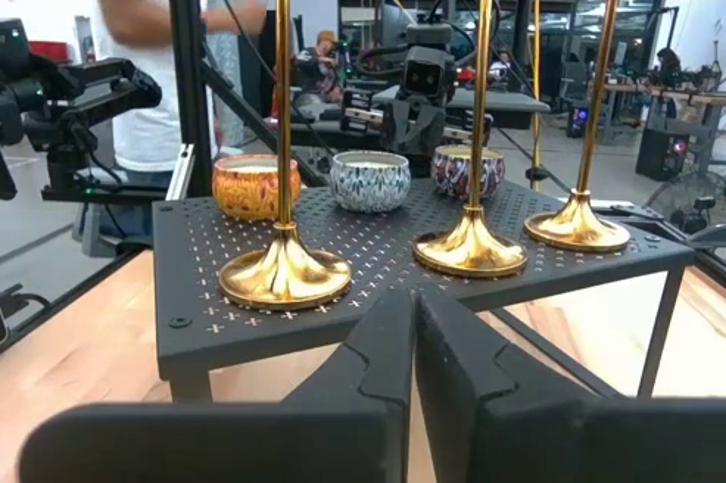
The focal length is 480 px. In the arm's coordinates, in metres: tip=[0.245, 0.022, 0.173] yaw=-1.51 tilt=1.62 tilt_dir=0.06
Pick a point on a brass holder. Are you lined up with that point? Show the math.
Brass holder: pixel (282, 277)
Going straight down, the gripper lands: below the picture
Offset right in the picture ≈ -0.049 m
Offset up in the picture ≈ 0.110 m
Picture right, in the arm's axes = (cos(yaw), sin(yaw)) = (cos(-1.51), sin(-1.51)) = (0.061, -0.998)
Picture up, in the arm's axes = (-sin(yaw), cos(yaw)) = (0.998, 0.061)
Move = offset right × picture right + offset up × picture up = -0.049 × (0.061, -0.998) + 0.110 × (0.998, 0.061) = (0.107, 0.056) m
Target = tip + move = (0.245, 0.022) + (0.107, 0.056) = (0.352, 0.078) m
Distance to move = √(0.107² + 0.056²) = 0.121 m
Lined up (within 0.02 m)? 0.121 ≥ 0.02, so no
